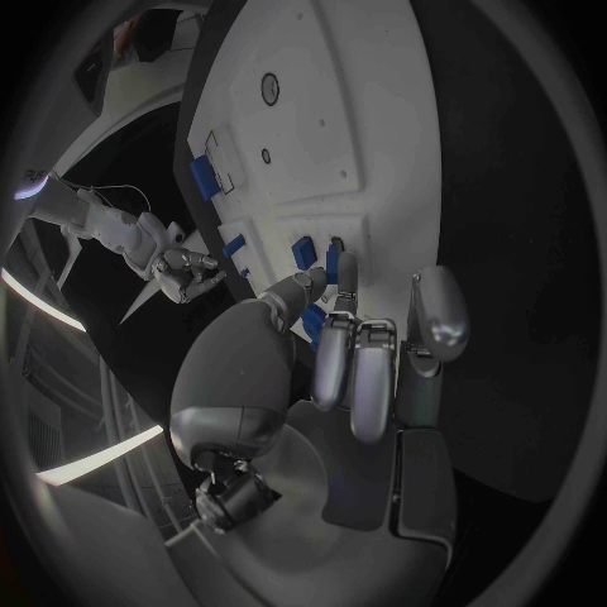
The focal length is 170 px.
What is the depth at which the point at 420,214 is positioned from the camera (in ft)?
0.289

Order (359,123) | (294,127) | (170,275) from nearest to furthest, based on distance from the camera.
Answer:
(359,123)
(294,127)
(170,275)

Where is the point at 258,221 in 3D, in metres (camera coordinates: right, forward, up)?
(-0.068, 0.227, 0.093)

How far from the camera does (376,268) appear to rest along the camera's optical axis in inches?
5.33

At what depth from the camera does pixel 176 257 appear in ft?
1.127

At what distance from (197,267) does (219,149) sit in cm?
29.1

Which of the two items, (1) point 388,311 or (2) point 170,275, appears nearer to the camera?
(1) point 388,311

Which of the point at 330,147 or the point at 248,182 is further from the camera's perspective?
the point at 248,182

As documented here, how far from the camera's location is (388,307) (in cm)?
14.7

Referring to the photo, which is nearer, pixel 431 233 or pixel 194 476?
pixel 431 233

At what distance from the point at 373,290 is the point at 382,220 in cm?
5.5

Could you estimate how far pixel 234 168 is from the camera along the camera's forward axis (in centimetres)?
17.6

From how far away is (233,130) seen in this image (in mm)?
155

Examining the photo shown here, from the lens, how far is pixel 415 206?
8.8 centimetres

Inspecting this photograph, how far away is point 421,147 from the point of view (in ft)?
0.219

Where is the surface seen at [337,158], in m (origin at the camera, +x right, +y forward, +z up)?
(0.019, 0.097, 0.076)

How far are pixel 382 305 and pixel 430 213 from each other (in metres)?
0.082

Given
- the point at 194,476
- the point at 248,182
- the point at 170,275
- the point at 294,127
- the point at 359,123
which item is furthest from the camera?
the point at 194,476

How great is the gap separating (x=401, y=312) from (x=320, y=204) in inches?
4.11

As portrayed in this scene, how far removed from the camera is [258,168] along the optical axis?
15.2 cm

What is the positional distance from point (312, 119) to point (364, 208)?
62mm

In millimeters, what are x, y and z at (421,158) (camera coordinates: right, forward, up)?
(64, 70, 65)

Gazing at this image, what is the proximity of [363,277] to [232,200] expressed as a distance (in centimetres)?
23.6
